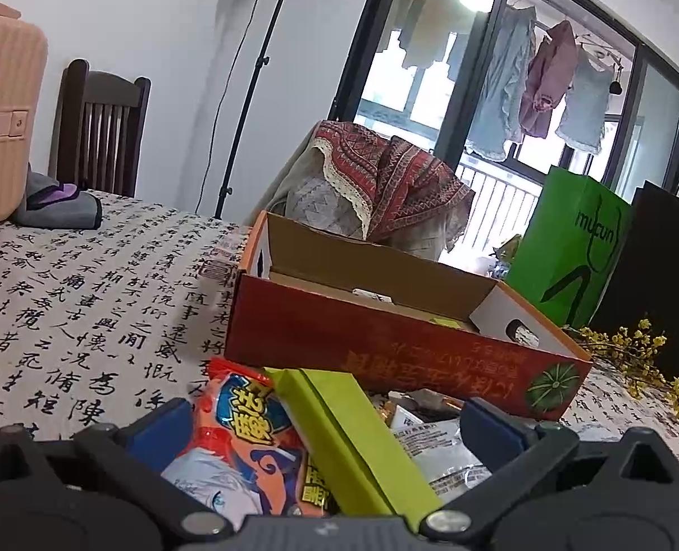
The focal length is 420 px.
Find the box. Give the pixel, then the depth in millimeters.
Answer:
(387, 333), 305 millimeters

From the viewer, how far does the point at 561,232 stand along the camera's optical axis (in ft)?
2.02

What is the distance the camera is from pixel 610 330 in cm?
65.7

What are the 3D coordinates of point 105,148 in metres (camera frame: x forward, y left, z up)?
(0.898, 0.580, 0.324)

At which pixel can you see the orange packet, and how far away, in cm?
[247, 440], 20.2 cm

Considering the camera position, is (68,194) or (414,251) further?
(414,251)

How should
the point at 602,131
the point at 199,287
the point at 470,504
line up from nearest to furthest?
the point at 470,504
the point at 199,287
the point at 602,131

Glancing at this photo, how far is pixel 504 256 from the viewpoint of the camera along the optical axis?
12.094 feet

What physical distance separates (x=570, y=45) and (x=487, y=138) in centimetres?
108.2

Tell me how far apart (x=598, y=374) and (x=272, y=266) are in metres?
0.51

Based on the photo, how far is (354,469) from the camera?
0.595 feet

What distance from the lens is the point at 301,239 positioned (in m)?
0.51

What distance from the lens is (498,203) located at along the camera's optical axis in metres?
3.62

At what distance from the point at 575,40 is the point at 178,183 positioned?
3.04m

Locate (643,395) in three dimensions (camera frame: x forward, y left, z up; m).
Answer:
(0.521, -0.488, -0.184)

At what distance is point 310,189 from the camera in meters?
1.20

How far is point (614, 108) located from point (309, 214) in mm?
2995

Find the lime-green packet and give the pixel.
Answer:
(354, 440)

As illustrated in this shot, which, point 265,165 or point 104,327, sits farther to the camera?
point 265,165

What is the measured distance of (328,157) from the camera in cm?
120.2

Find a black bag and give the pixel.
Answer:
(669, 272)
